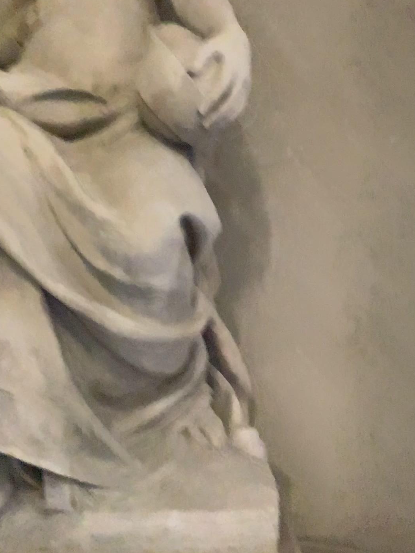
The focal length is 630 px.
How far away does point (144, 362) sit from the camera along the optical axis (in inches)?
83.3

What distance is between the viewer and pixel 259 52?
9.84ft

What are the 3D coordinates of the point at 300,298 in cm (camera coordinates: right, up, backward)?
(42, -10, -284)

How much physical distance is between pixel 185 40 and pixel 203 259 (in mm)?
798

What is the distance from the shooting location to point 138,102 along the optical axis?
1.98m

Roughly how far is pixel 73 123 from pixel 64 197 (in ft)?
1.17

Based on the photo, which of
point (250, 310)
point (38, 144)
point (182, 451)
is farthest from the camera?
point (250, 310)

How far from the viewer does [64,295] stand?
70.5 inches

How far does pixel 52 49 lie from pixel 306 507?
2165 mm

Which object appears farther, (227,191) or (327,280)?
(227,191)

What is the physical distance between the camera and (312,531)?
2.78m

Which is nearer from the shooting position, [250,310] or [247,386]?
[247,386]

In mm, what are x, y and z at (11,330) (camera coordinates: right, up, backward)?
(-558, -153, -1811)

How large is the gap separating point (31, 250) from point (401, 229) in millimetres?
1526

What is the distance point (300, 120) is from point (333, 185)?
1.16 feet

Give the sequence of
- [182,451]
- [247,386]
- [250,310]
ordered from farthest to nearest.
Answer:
1. [250,310]
2. [247,386]
3. [182,451]

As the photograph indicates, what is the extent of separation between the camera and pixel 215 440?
7.57 ft

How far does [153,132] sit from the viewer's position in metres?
2.08

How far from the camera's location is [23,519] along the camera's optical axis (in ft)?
6.39

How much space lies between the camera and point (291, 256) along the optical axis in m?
2.87

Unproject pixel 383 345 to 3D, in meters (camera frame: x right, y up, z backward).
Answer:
(0.73, -0.28, -2.62)

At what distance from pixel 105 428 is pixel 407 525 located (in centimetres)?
129

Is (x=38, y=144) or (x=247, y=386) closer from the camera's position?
(x=38, y=144)
